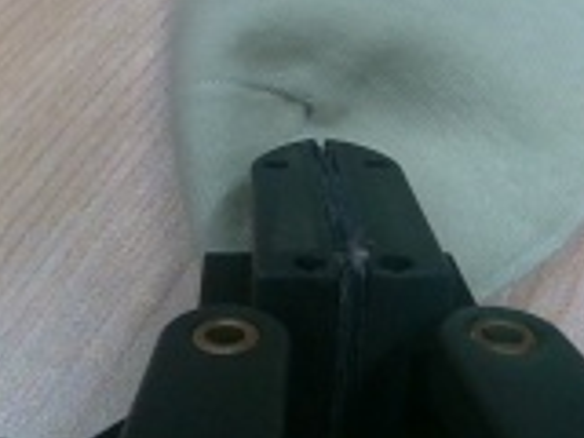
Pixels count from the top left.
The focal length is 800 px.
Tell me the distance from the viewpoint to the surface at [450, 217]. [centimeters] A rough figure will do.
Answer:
About 10 centimeters from the camera.
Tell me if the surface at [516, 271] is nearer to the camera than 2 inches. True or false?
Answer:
False.
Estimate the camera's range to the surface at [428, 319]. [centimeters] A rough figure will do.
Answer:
8 centimeters, roughly.
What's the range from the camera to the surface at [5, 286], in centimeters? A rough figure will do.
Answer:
11 centimeters from the camera.
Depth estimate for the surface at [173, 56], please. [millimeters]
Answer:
The depth is 119 millimeters.
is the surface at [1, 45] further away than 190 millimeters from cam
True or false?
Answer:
False.
